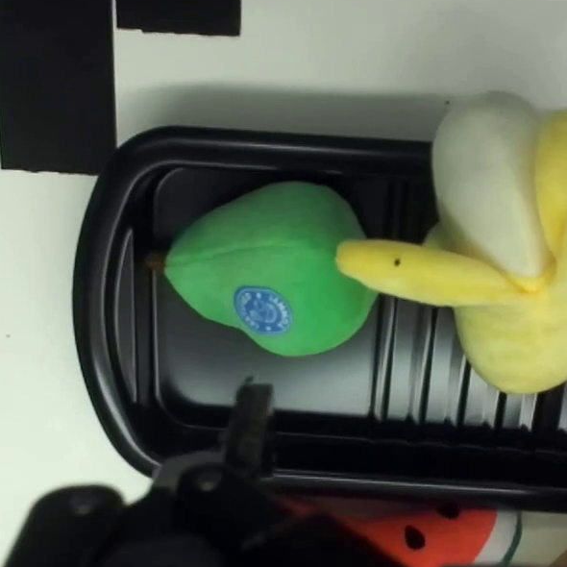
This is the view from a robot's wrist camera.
Hey, how wide's the bright-green plush at <282, 268>?
(A) 9 mm
(B) 36 mm
(C) 72 mm
(D) 18 mm
Answer: (C)
When you look at this picture and think about how far things are from the camera, which would you say is nearer, the bright-green plush at <282, 268> or the black tray?
(A) the bright-green plush
(B) the black tray
Answer: (A)
Estimate the true distance between the banana plush at <537, 345> and the black tray at <311, 398>.
(A) 119 mm
(B) 177 mm
Answer: (A)
